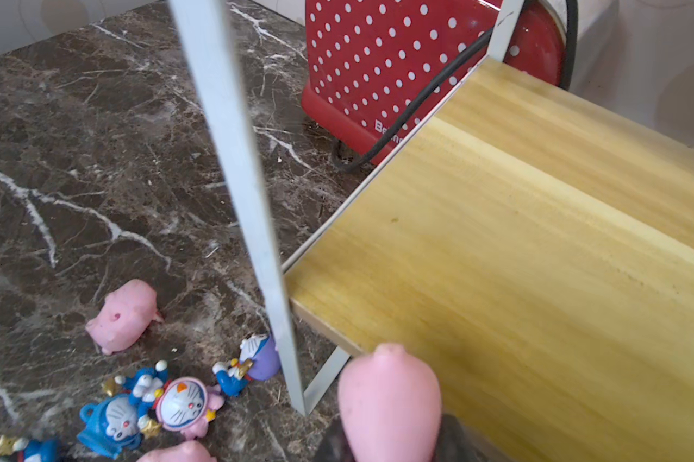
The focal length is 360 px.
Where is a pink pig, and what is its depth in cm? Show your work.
Location: (129, 312)
Edge pixels: (108, 294), (140, 336)
Size in the image = √((140 − 108)² + (336 − 294)²) = 53 px
Actual size ≈ 3.4 cm
Distance from the camera = focal length × actual size ÷ size in the image = 360 × 3.4 ÷ 53 = 23.1 cm
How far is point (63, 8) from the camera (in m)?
0.51
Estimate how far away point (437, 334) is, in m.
0.12
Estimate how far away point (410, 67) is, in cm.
29.7
